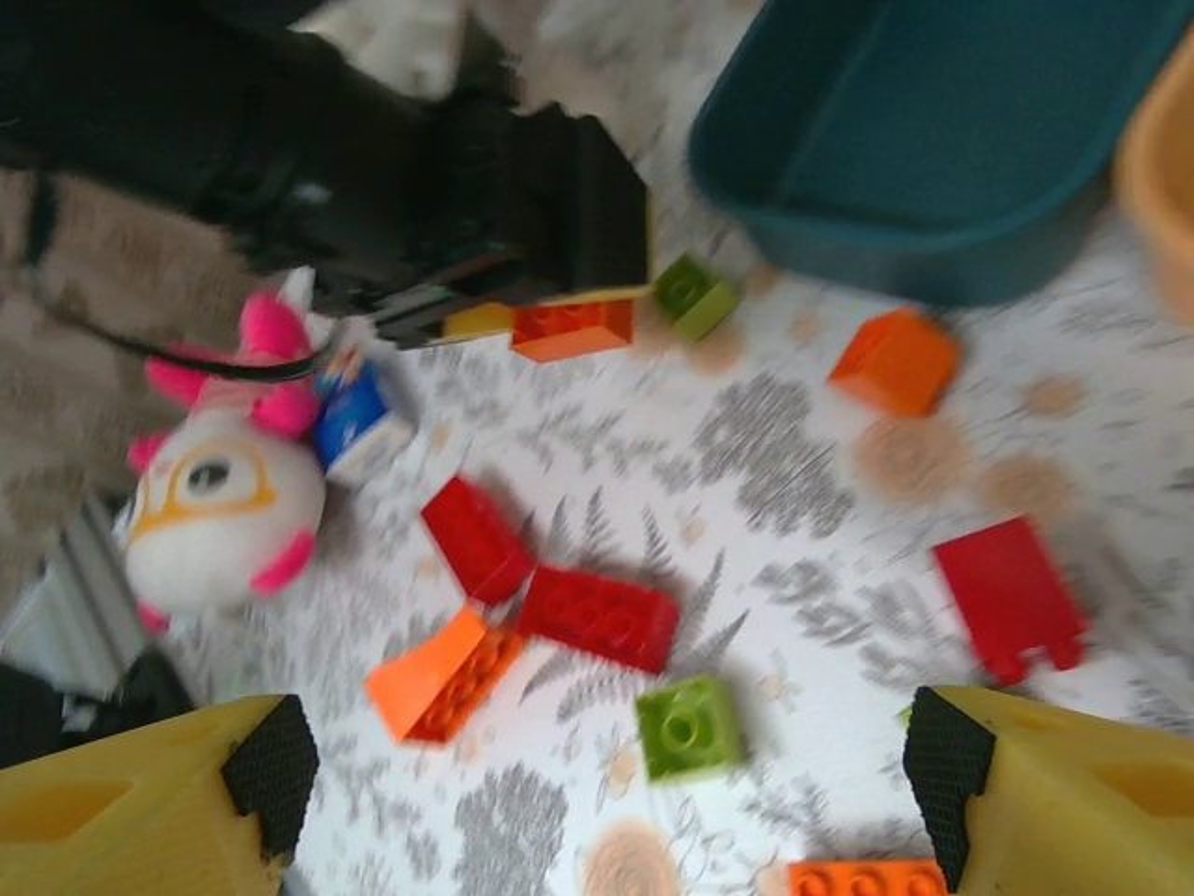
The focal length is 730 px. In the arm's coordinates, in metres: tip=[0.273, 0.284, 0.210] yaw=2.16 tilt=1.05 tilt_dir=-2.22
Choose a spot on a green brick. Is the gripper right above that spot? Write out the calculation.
Green brick: at (691, 736)
Where the gripper would land: (893, 806)
Gap right in the picture ≈ -0.063 m
Gap up in the picture ≈ 0.026 m
Picture right, in the arm's axes = (cos(yaw), sin(yaw)) = (cos(2.16), sin(2.16)) = (-0.556, 0.831)
Picture up, in the arm's axes = (-sin(yaw), cos(yaw)) = (-0.831, -0.556)
Move = gap right × picture right + gap up × picture up = -0.063 × (-0.556, 0.831) + 0.026 × (-0.831, -0.556) = (0.013, -0.067) m
New position = tip + move = (0.273, 0.284) + (0.013, -0.067) = (0.286, 0.217) m
Length of the move = √(0.013² + (-0.067)²) = 0.068 m
Lined up (within 0.02 m)? 0.068 ≥ 0.02, so no
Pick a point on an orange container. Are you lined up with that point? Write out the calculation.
Orange container: at (1153, 167)
Where the gripper would land: (893, 806)
Gap right in the picture ≈ 0.123 m
Gap up in the picture ≈ 0.163 m
Picture right, in the arm's axes = (cos(yaw), sin(yaw)) = (cos(2.16), sin(2.16)) = (-0.556, 0.831)
Picture up, in the arm's axes = (-sin(yaw), cos(yaw)) = (-0.831, -0.556)
Move = gap right × picture right + gap up × picture up = 0.123 × (-0.556, 0.831) + 0.163 × (-0.831, -0.556) = (-0.204, 0.012) m
New position = tip + move = (0.273, 0.284) + (-0.204, 0.012) = (0.069, 0.296) m
Length of the move = √((-0.204)² + 0.012²) = 0.204 m
Lined up (within 0.02 m)? 0.204 ≥ 0.02, so no
